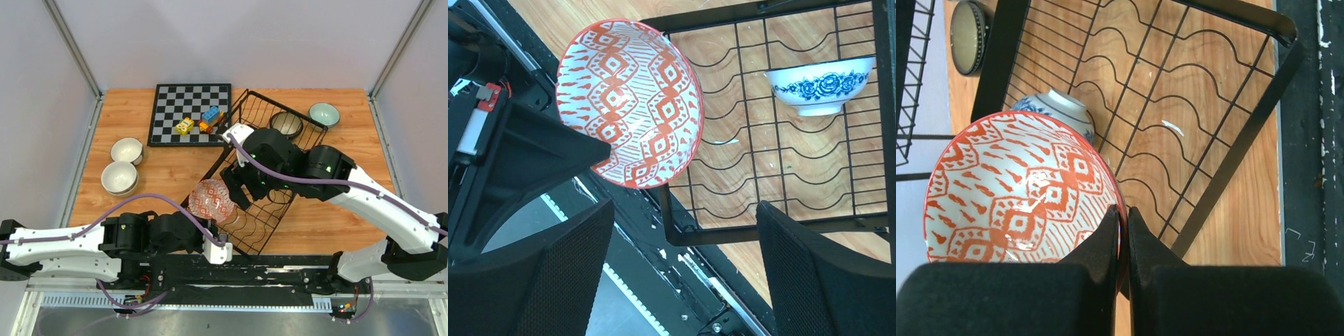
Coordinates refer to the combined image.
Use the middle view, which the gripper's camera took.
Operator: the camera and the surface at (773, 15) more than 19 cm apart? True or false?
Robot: True.
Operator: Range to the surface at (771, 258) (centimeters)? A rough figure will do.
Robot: 12 cm, roughly.
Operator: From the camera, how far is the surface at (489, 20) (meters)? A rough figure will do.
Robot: 0.47 m.
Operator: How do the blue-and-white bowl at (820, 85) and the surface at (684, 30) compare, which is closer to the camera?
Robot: Should be the blue-and-white bowl at (820, 85).
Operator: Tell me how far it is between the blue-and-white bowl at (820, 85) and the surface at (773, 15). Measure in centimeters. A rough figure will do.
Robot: Somewhere around 14 cm.
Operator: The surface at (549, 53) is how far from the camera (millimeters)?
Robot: Roughly 475 mm.
